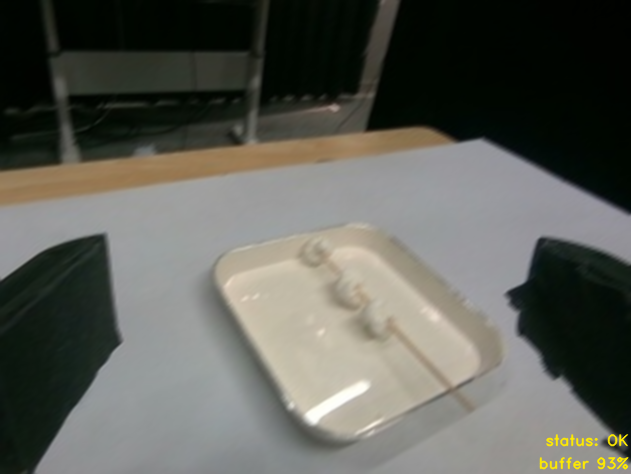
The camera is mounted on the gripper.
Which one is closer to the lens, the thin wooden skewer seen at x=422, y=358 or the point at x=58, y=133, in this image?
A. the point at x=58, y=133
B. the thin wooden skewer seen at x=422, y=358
B

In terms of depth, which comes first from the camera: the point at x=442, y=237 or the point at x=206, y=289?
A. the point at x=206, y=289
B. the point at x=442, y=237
A

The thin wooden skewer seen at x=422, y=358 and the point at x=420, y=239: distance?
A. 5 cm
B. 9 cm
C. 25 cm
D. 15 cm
D

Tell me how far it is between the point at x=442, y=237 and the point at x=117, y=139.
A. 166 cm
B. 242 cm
A

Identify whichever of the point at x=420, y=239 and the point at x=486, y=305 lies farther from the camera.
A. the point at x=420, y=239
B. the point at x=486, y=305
A

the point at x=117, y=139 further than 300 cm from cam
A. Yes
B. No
B

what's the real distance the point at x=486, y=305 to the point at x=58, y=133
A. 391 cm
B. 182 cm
B

